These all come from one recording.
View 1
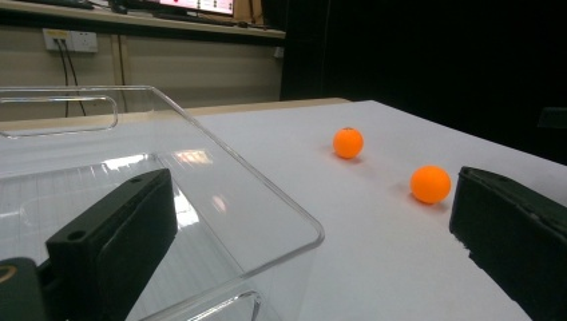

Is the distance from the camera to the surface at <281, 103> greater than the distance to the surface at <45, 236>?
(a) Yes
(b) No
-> (a)
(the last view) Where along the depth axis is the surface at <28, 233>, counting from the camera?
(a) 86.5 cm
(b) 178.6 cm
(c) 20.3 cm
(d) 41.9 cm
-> (c)
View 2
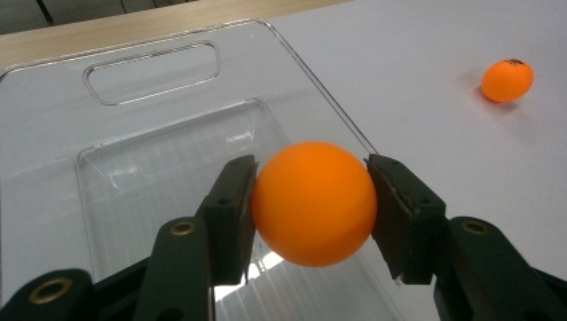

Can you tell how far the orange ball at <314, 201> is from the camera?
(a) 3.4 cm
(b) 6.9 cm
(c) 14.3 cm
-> (b)
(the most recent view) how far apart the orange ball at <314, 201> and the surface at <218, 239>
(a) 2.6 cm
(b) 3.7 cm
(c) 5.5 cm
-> (a)
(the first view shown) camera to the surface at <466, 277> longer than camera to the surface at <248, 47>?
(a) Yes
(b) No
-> (b)
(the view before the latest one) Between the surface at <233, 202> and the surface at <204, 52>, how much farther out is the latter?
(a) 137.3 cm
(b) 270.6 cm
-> (a)
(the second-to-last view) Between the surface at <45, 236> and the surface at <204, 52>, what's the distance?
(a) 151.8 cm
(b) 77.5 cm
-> (a)
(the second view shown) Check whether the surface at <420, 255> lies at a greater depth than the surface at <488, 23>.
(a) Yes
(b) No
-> (b)
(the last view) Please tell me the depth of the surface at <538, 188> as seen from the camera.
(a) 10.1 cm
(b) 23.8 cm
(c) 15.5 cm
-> (b)
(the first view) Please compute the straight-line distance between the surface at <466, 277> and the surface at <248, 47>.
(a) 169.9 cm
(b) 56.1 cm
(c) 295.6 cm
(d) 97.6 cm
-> (a)
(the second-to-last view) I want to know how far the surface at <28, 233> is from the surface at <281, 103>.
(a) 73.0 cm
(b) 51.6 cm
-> (b)
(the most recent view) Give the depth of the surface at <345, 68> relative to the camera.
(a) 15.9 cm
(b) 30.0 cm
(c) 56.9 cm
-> (b)
